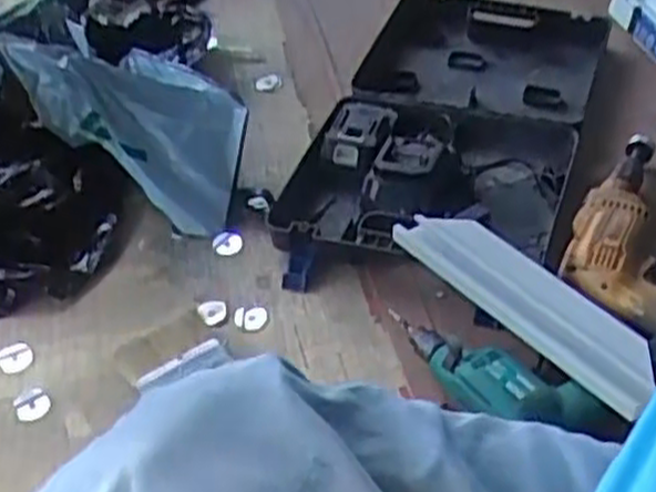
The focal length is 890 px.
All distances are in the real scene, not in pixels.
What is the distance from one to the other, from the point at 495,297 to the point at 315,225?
0.236 metres

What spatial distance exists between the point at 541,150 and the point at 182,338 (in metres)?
0.491

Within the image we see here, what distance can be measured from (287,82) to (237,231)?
30.8 cm

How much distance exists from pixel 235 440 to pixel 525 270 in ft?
1.922

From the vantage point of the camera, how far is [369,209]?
1017mm

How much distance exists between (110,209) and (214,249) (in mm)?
128

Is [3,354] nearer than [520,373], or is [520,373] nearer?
[520,373]

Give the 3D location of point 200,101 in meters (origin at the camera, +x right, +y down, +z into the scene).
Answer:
(-0.150, -0.172, 1.092)

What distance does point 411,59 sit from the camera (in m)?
1.273

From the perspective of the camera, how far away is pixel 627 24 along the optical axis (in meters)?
1.229

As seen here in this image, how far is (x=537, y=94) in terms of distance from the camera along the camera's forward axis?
1209 millimetres

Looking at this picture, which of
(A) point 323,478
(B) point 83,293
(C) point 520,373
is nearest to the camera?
(A) point 323,478

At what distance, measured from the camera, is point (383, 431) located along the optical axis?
369 millimetres

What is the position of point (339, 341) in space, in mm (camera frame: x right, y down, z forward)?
(13, 102, 940)

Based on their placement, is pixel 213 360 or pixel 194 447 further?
pixel 213 360

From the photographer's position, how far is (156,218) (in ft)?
3.498

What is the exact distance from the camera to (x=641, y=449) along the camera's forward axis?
260mm

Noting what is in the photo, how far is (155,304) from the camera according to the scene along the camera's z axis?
3.298 feet

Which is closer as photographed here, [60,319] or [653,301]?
[653,301]

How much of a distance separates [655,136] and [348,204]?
392mm

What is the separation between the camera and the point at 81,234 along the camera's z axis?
1069 millimetres

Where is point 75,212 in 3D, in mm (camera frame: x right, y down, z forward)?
(-288, -38, 1071)

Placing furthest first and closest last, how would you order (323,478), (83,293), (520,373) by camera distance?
(83,293)
(520,373)
(323,478)
